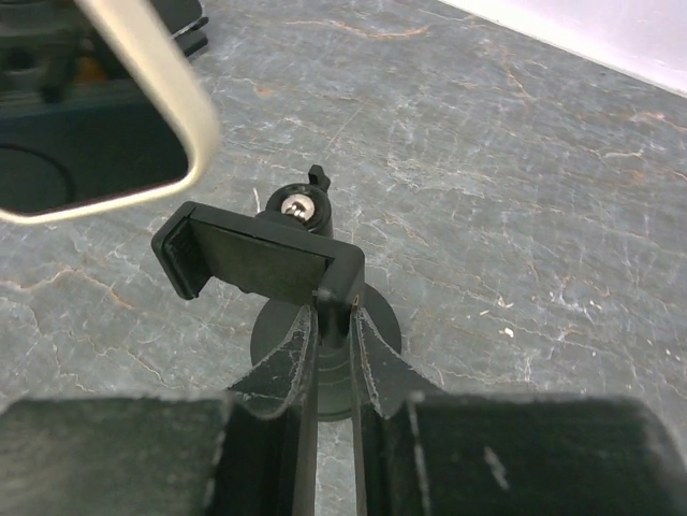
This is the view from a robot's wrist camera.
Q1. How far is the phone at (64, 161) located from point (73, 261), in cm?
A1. 32.2 centimeters

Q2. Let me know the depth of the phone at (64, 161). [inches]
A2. 3.7 inches

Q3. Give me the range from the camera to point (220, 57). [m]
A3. 0.495 meters

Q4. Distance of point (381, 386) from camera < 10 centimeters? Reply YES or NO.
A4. YES

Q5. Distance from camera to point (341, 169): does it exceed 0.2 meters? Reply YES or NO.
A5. YES

